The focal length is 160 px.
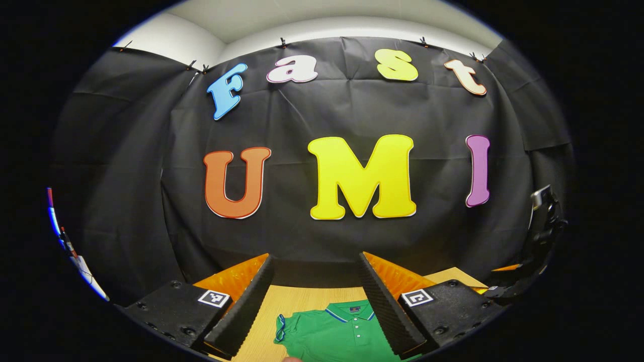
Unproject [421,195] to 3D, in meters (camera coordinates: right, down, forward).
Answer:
(0.302, 0.041, 0.417)

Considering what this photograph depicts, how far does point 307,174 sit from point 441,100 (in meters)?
0.624

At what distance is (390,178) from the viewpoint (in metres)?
0.431

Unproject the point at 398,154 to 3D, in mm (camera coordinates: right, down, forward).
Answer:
(228, -98, 431)

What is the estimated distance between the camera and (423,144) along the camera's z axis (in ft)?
1.385

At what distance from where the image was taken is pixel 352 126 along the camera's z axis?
45.3cm

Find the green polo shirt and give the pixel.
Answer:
(334, 334)

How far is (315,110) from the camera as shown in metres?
0.463

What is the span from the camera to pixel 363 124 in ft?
1.479

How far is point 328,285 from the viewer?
0.450 m

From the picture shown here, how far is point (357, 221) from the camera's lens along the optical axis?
442mm

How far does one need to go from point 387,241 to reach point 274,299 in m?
0.424

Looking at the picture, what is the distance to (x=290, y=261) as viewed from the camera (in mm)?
445

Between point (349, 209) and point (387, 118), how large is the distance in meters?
0.346

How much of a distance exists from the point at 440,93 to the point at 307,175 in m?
0.664
